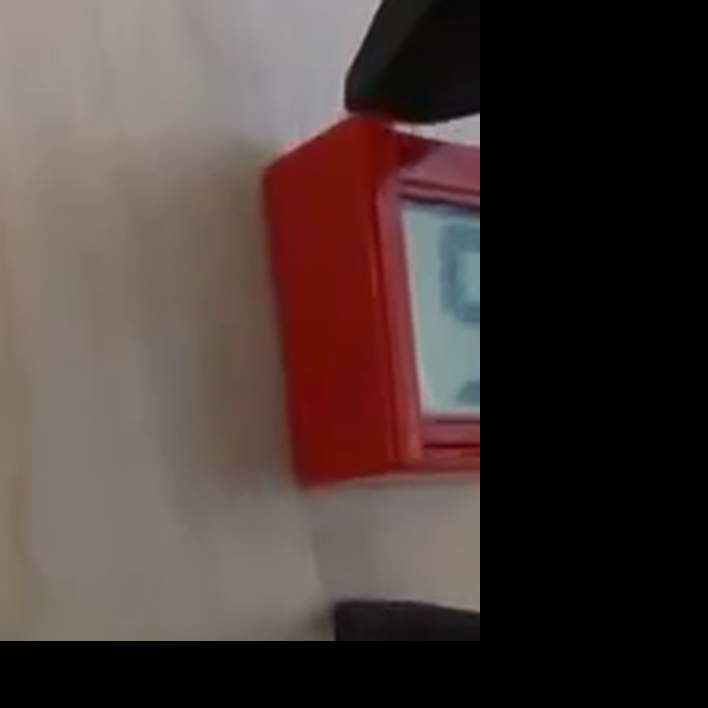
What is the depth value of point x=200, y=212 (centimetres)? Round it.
roughly 11 cm

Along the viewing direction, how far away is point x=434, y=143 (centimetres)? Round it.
roughly 11 cm

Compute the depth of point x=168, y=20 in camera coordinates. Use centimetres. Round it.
roughly 11 cm

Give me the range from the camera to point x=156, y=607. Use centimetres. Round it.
roughly 9 cm

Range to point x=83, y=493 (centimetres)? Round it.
roughly 9 cm

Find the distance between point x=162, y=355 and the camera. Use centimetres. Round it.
roughly 10 cm

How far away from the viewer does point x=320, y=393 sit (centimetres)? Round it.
roughly 10 cm

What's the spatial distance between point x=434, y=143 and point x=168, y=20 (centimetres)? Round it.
roughly 3 cm

